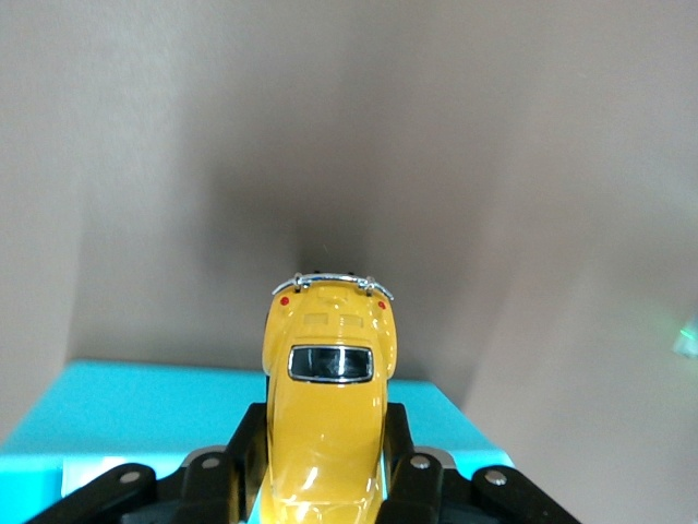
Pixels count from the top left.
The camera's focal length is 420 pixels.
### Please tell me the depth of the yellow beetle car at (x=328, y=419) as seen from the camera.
0.137 meters

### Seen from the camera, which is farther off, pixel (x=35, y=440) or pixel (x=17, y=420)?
Pixel (x=17, y=420)

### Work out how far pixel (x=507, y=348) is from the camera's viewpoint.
0.407 meters

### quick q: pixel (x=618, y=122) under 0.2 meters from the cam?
No

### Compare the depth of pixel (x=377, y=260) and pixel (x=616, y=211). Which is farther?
Pixel (x=616, y=211)

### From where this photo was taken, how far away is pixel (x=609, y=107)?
0.351 meters

